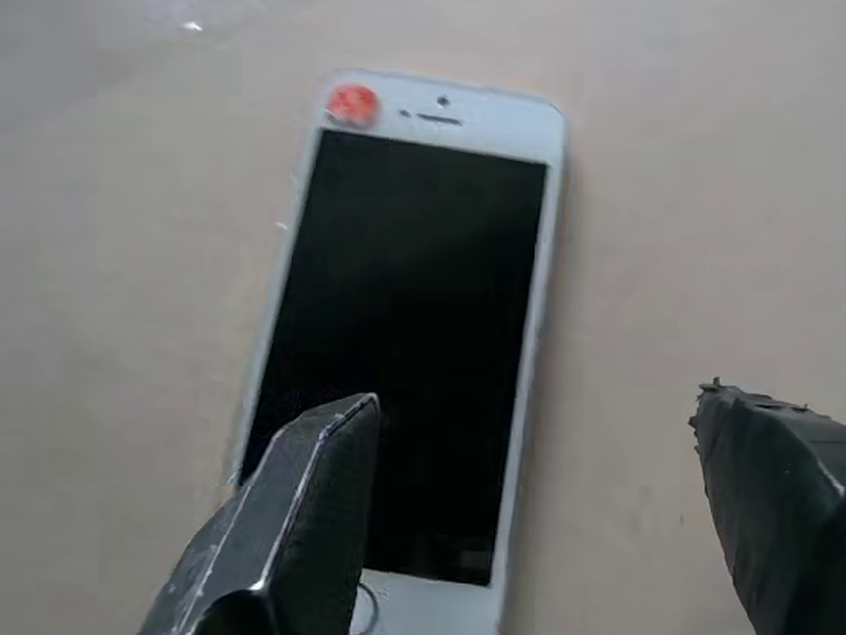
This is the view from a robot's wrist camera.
### will need to grip the red sticker, how wide is it
0.011 m

### What depth does the camera see the white smartphone at?
0.130 m

